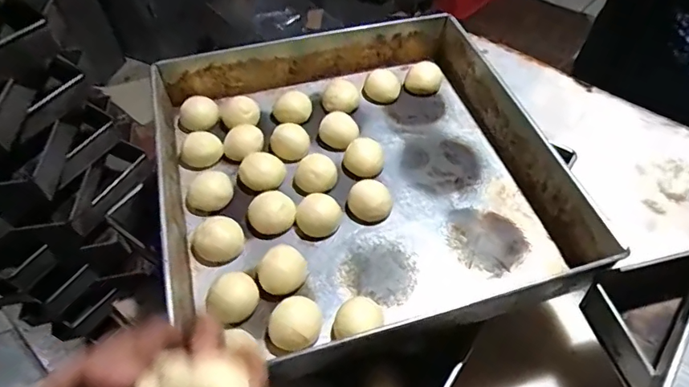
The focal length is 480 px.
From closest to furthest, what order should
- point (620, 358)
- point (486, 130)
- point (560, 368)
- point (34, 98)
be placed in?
point (620, 358) → point (560, 368) → point (486, 130) → point (34, 98)

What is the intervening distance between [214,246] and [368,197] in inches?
6.89

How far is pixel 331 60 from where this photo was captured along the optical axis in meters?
0.676

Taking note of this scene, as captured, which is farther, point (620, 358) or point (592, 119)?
point (592, 119)

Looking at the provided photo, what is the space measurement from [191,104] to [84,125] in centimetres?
60.4

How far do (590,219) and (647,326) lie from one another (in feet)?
0.380

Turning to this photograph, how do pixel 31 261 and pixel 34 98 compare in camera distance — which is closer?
pixel 34 98

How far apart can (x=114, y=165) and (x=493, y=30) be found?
2006 millimetres

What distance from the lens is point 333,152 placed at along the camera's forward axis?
60.7 cm

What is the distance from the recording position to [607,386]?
1.650ft

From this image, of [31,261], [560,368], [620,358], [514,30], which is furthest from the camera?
[514,30]

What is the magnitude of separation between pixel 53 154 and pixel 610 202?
3.270 feet

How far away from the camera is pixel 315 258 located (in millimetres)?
521

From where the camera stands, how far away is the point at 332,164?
0.573 meters

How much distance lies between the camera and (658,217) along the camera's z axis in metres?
0.621

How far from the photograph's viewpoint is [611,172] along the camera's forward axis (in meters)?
0.656

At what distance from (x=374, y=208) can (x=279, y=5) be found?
2.004 m

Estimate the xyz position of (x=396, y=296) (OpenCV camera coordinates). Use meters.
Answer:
(0.053, 0.105, 0.493)

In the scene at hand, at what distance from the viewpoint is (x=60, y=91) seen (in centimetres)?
101.3

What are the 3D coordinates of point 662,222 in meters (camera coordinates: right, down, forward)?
(0.409, 0.038, 0.616)

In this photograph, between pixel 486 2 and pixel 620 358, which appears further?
pixel 486 2

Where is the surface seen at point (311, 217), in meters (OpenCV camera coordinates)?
(-0.037, 0.027, 0.539)

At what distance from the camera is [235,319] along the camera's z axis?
0.460 m
